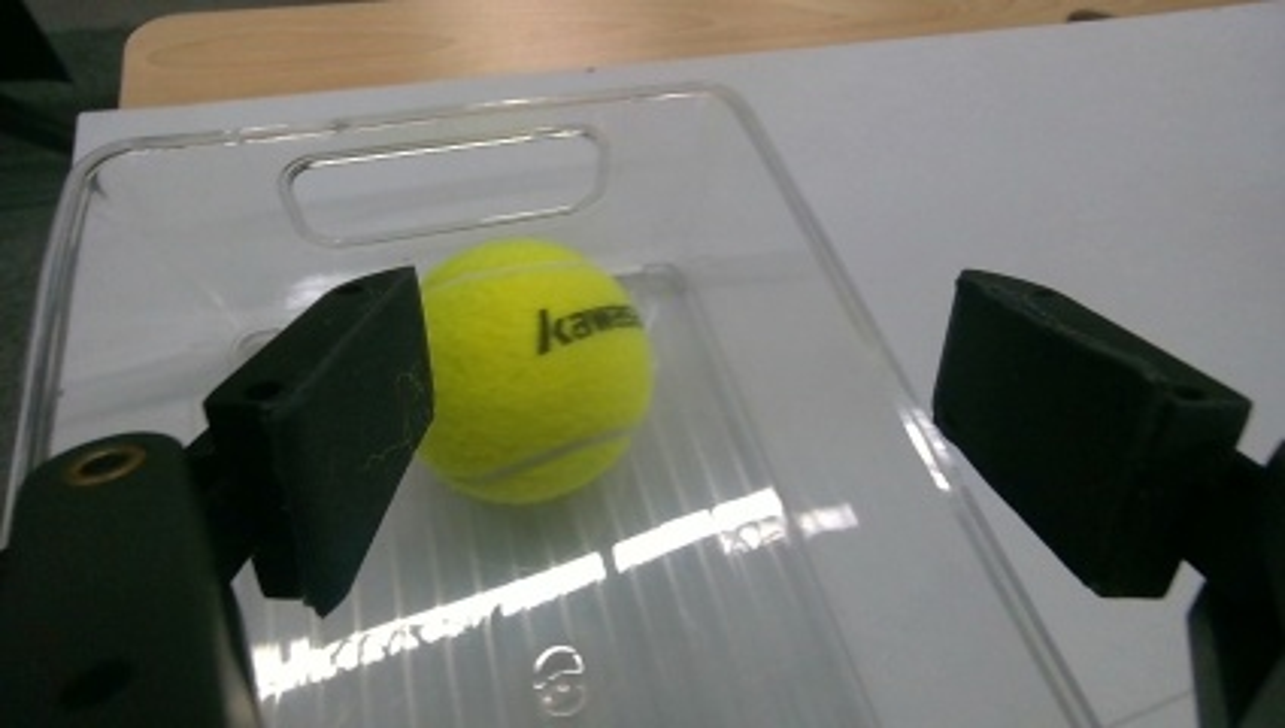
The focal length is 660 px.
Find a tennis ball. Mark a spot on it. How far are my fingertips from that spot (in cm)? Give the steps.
Where the fingertips would meet: at (671, 335), depth: about 10.8 cm
Tennis ball: at (537, 338), depth: about 15.3 cm
Forward = object depth - fingertip depth = 15.3 - 10.8 = 4.5 cm
Right of the fingertips: about -2.9 cm
Down from the fingertips: about -0.1 cm
Distance = sqrt(forward^2 + right^2 + down^2) = sqrt(4.5^2 + (-2.9)^2 + (-0.1)^2) = 5.4 cm
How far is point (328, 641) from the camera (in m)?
0.160
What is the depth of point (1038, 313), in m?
0.084
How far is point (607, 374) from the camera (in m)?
0.161
